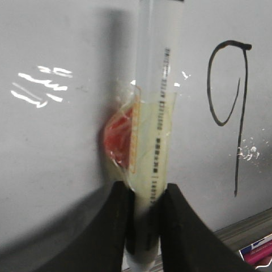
How far apart, point to point, are the point at column 233, row 39 and the point at column 207, row 73? Answer in millimetres. Answer in JSON.
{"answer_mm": 27}

farther from camera: the point at column 207, row 73 than the point at column 200, row 247? Answer in JSON.
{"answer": true}

Give me the range from the camera to the point at column 117, row 211. Answer in millimetres. Answer in JSON.
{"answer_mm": 90}

Range to the point at column 241, row 144? Answer in millimetres. Answer in JSON.
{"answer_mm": 188}

The point at column 198, row 80 — depth? Answer in millimetres. Answer in JSON.
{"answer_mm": 152}

